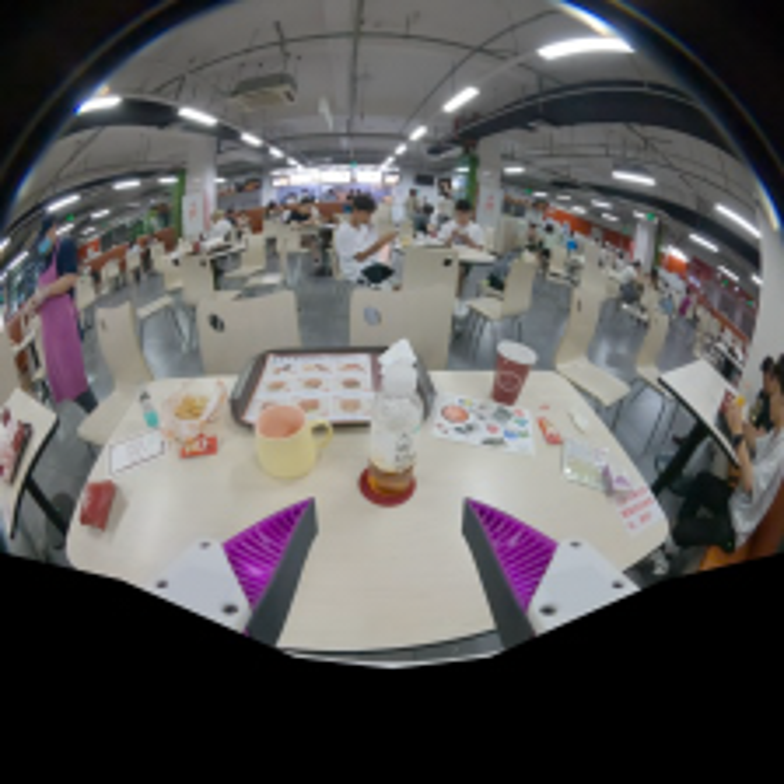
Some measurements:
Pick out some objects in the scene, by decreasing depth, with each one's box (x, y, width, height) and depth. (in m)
beige chair: [224, 234, 42, 46]; 2.952 m
beige chair: [466, 256, 70, 90]; 1.973 m
beige chair: [402, 245, 56, 45]; 1.826 m
beige chair: [556, 290, 74, 126]; 1.518 m
beige chair: [350, 287, 105, 84]; 0.936 m
beige chair: [196, 290, 105, 84]; 0.872 m
brown serving tray: [228, 346, 210, 84]; 0.690 m
colorful sticker sheet: [242, 354, 132, 70]; 0.671 m
colorful sticker sheet: [434, 396, 102, 59]; 0.623 m
dark red paper cup: [494, 340, 45, 66]; 0.601 m
yellow mug: [256, 406, 76, 74]; 0.431 m
clear plastic bottle: [368, 364, 56, 133]; 0.368 m

